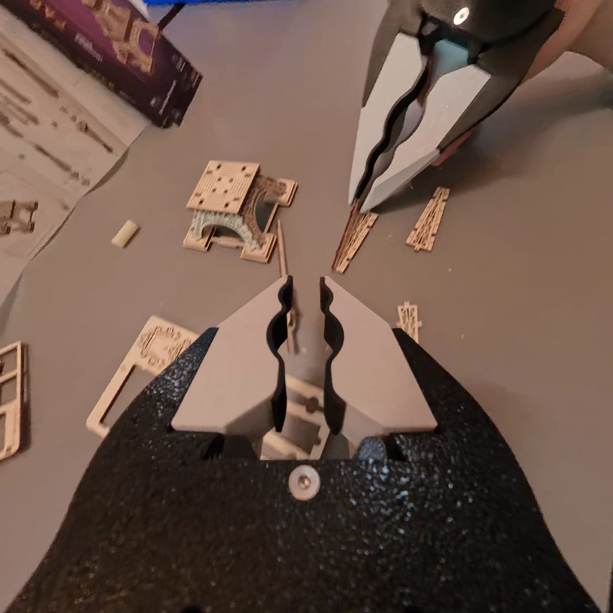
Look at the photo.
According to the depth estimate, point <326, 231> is 22 cm from the camera.
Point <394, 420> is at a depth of 7 cm.
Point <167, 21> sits 38 cm from the camera.
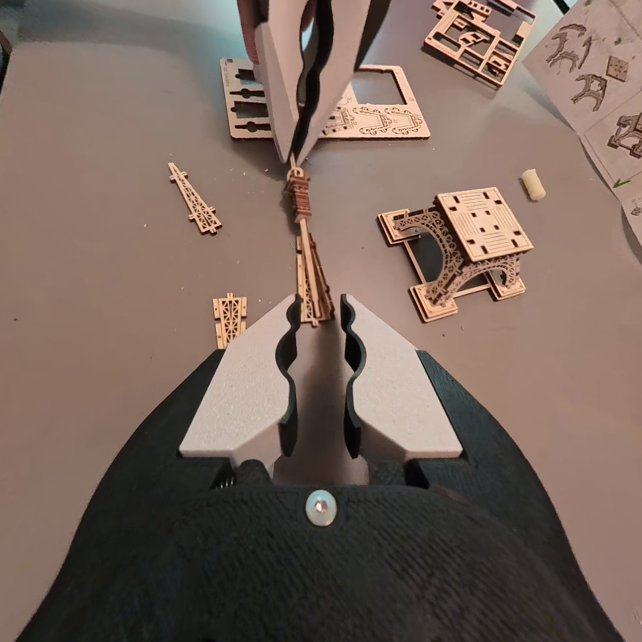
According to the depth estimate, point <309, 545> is 5 cm from the camera.
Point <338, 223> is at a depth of 19 cm.
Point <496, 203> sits 17 cm from the camera.
